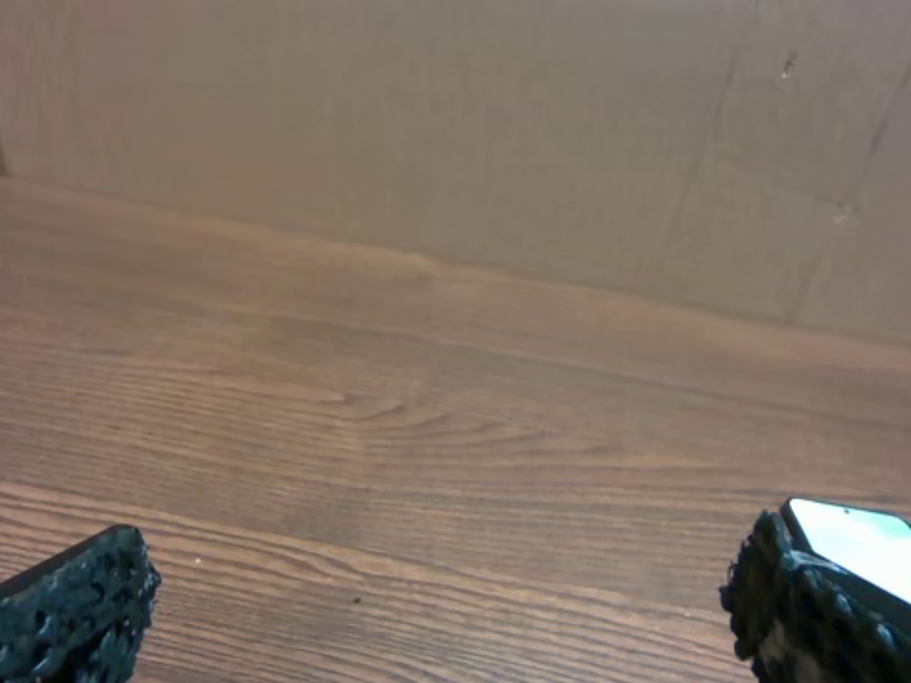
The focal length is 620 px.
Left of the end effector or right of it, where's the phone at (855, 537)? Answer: Right
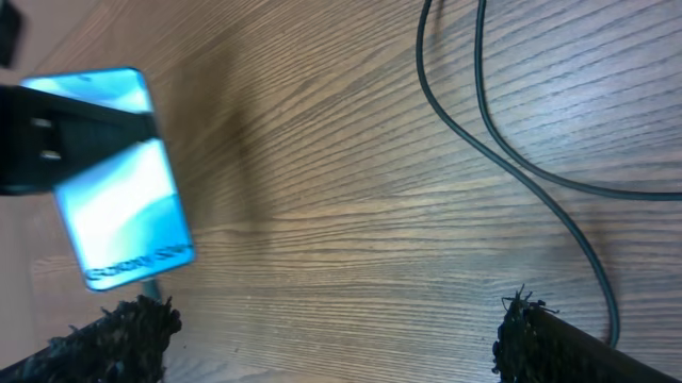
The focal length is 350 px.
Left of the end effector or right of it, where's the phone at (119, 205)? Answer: Left
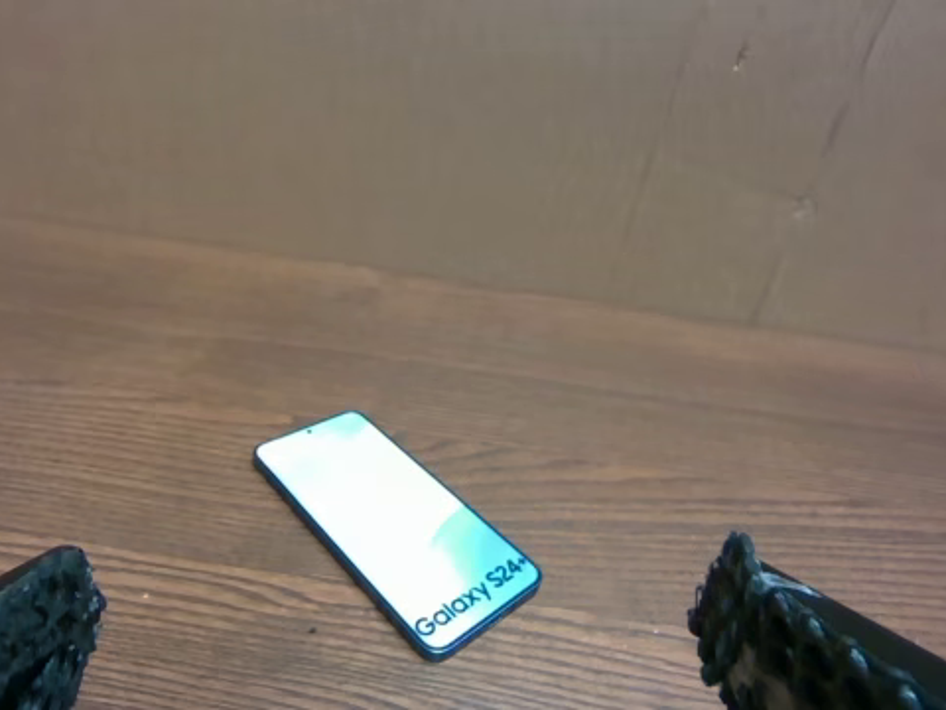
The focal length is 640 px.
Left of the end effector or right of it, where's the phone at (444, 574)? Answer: Right
